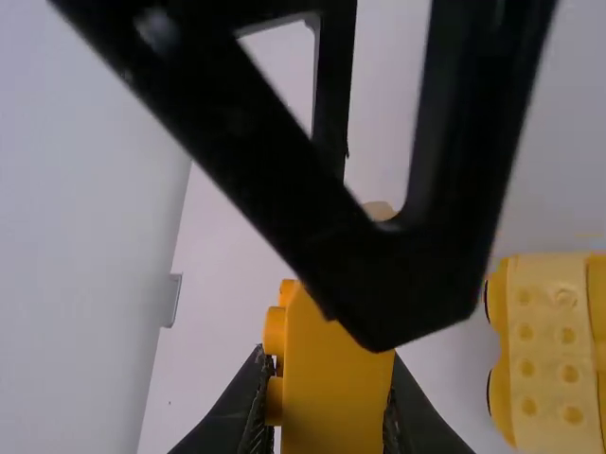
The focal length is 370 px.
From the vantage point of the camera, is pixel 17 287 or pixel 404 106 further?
pixel 17 287

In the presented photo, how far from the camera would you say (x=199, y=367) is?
0.389 meters

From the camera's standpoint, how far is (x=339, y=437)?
54mm

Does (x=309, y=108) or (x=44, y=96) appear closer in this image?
(x=309, y=108)

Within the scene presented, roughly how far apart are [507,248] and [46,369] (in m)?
0.455

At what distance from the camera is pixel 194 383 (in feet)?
1.270

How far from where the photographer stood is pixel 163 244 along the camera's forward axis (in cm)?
49.9

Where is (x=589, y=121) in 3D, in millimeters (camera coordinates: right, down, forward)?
(160, -63, 210)

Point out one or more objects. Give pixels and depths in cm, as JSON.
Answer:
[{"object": "yellow block", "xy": [333, 398], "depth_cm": 6.6}]

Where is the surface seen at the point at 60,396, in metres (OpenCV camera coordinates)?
(-0.272, 0.180, 0.396)

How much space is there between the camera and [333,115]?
0.302 ft

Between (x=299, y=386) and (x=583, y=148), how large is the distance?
0.735 feet

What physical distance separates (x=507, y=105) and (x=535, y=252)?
20.9cm

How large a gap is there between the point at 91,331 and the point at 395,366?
45.1 cm

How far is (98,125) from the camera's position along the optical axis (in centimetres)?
45.1

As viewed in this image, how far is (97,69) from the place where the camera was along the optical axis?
1.491 ft

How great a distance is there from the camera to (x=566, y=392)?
0.512 ft

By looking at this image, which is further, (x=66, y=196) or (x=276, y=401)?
(x=66, y=196)
